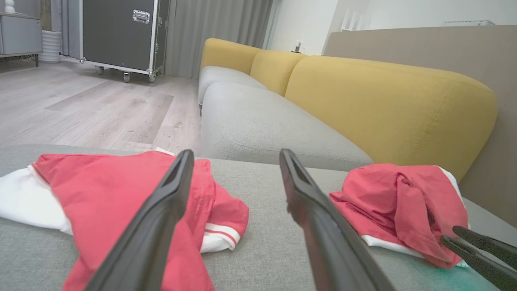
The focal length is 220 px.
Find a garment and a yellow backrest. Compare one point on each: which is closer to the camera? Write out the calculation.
Garment: pixel (397, 201), depth ~ 27.8 cm
Yellow backrest: pixel (413, 112), depth ~ 70.1 cm
Comparison: 27.8 < 70.1
Closer: garment
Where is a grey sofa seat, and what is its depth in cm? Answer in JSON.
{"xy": [254, 123], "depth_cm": 76.1}
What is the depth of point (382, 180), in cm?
30.3
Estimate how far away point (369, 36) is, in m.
1.344
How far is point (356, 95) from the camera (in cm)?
95.6
